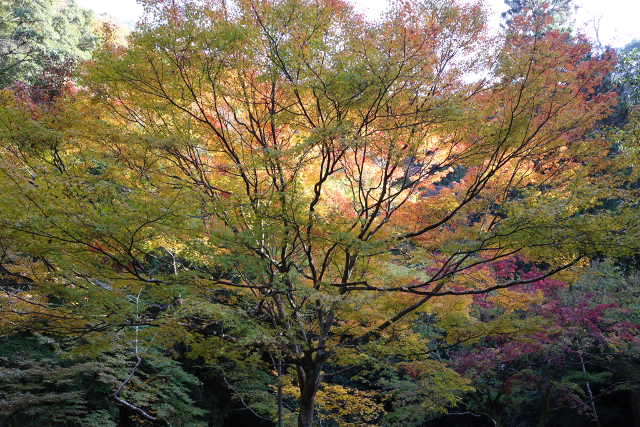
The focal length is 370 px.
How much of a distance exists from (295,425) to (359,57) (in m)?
8.91

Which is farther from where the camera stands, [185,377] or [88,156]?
[185,377]

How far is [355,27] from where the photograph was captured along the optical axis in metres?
5.46

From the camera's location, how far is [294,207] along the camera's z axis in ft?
17.3

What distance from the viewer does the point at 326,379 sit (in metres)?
13.9

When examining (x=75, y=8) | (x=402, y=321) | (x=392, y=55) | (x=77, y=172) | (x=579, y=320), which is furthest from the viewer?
(x=75, y=8)

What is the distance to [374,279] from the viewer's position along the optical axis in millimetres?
7605

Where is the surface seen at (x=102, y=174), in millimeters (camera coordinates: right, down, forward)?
(-3490, -623, 5977)

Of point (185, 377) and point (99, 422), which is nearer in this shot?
point (99, 422)

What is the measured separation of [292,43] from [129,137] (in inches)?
101

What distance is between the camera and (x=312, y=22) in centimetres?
521

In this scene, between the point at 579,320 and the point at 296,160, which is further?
the point at 579,320

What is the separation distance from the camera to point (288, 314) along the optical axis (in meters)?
7.61

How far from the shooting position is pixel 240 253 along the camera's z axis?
5543mm

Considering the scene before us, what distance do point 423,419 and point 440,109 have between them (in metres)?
10.1

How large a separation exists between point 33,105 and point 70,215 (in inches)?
269

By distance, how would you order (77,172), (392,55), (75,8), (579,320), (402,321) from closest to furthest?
(392,55), (77,172), (402,321), (579,320), (75,8)

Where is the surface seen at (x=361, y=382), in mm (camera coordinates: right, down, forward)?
(1691, 6890, 15133)

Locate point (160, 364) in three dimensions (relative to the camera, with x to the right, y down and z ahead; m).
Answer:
(-4.27, 4.03, 9.95)

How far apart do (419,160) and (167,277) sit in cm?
470

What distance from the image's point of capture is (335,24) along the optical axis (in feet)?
17.9

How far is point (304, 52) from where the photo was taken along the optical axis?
514 centimetres

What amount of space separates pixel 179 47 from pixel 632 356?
1356cm
